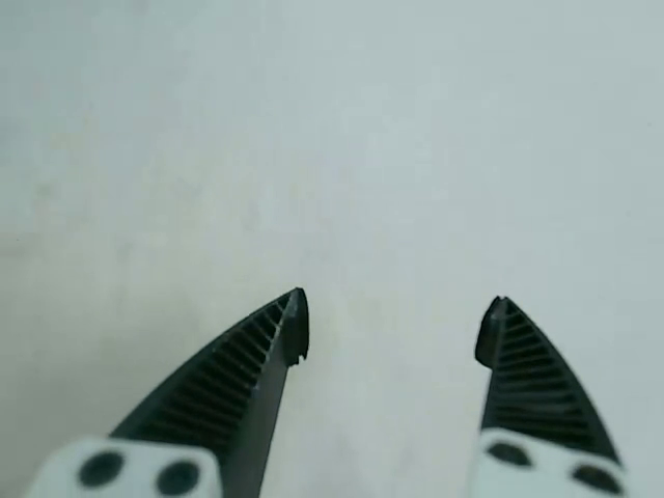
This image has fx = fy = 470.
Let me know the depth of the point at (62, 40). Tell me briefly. The distance between the lens and the point at (62, 40) is 29.3 cm.
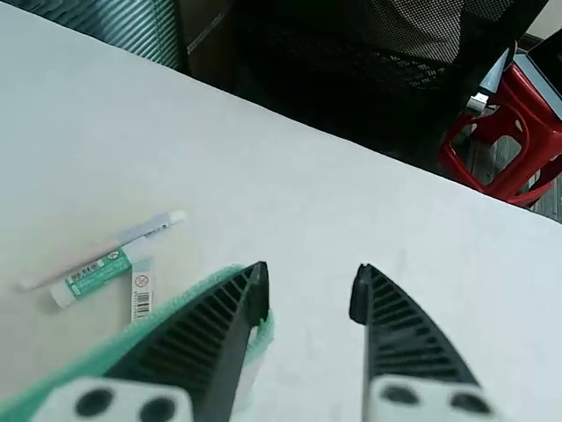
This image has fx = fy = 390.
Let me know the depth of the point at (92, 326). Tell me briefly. The distance between the lens and the point at (92, 326) is 31.7 cm.
